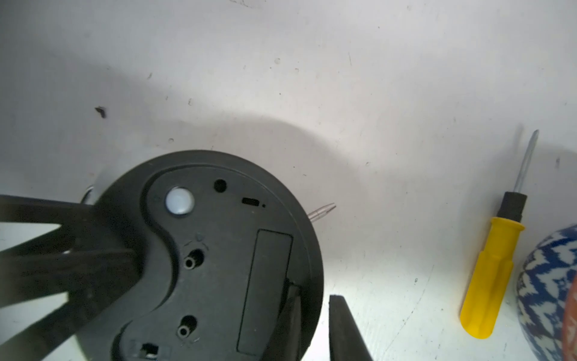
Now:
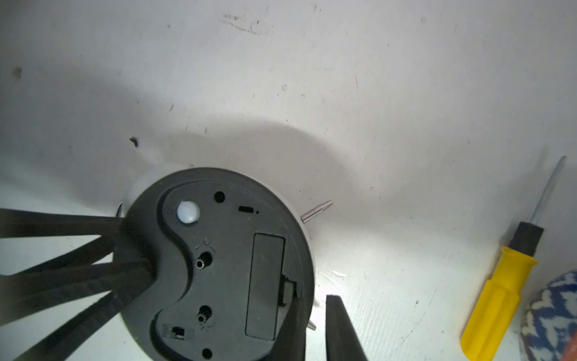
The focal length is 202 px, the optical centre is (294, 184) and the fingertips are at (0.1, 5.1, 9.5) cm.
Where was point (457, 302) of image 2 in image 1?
[454, 276]
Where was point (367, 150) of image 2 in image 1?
[360, 131]
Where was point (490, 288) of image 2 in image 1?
[483, 260]
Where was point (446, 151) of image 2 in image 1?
[434, 129]
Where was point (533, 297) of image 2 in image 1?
[525, 260]
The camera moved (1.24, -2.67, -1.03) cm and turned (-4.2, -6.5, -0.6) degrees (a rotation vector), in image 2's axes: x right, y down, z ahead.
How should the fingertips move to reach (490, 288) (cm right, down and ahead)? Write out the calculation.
Match in image 1: (483, 260)
Lens distortion: small
Without the rotation = (483, 260) rotated by (4.2, 6.5, 0.6) degrees = (524, 254)
Shift in x = 524 - 490 = 34 px
Pixels from centre = 524 - 294 = 230 px
Depth = (focal length · move right - pixels from centre · move ahead) / shift = (202 · 1.24 - 230 · (-1.03)) / 34 = (250.48 - (-236.9)) / 34 = 487.38 / 34 = 14.3 cm
Right of the camera ≈ 13.9 cm
Down from the camera ≈ 6.9 cm
Offset = (right, down, depth) - fingertips = (13.9, 6.9, 14.3) - (0.1, 5.1, 9.5) = (13.8, 1.8, 4.8) cm
Between the fingers? no
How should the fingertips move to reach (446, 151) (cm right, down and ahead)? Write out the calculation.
Match in image 1: (434, 129)
Lens distortion: small
Without the rotation = (434, 129) rotated by (4.2, 6.5, 0.6) degrees = (476, 108)
Shift in y = 108 - 151 = -43 px
Pixels from centre = 108 - 184 = -76 px
Depth = (focal length · move down - pixels from centre · move ahead) / shift = (202 · (-2.67) - (-76) · (-1.03)) / (-43) = (-539.34 - 78.28) / (-43) = -617.62 / (-43) = 14.4 cm
Right of the camera = (x - centre x) · depth / focal length = (446 - 294) · 14.4 / 202 = 10.8 cm
Down from the camera = (y - centre y) · depth / focal length = (151 - 184) · 14.4 / 202 = -2.4 cm
Offset = (right, down, depth) - fingertips = (10.8, -2.4, 14.4) - (0.1, 5.1, 9.5) = (10.7, -7.5, 4.9) cm
Between the fingers? no
